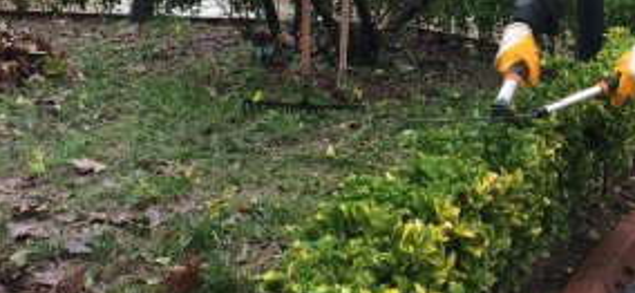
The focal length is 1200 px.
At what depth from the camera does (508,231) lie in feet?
9.80

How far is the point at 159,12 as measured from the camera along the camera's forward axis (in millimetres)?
9221

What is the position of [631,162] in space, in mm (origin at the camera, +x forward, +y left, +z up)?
(4687, -1245, -65)

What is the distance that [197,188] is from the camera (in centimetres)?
444

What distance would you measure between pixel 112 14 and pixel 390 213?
276 inches

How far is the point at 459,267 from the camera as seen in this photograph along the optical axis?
2.76 meters

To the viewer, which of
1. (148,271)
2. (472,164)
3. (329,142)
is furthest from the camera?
(329,142)

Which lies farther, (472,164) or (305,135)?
(305,135)

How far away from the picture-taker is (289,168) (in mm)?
4638

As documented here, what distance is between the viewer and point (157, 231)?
396cm

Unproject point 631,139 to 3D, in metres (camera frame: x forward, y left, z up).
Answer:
(4.38, -1.16, 0.02)

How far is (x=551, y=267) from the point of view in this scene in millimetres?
3812

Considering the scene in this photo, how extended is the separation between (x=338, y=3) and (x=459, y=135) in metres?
3.22

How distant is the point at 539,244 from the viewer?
338cm

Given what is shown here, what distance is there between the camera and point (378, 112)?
5.53m

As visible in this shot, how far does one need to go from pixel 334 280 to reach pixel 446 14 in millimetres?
5190

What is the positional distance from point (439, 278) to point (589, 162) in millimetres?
1417

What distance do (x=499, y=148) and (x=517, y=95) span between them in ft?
1.67

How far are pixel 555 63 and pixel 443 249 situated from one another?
1859 millimetres

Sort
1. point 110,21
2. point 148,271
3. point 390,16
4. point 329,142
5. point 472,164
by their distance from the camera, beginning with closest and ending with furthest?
point 472,164, point 148,271, point 329,142, point 390,16, point 110,21

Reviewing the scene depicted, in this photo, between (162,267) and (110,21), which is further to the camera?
(110,21)

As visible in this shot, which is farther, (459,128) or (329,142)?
(329,142)

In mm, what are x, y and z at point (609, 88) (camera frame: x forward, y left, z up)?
(2904, -718, 142)
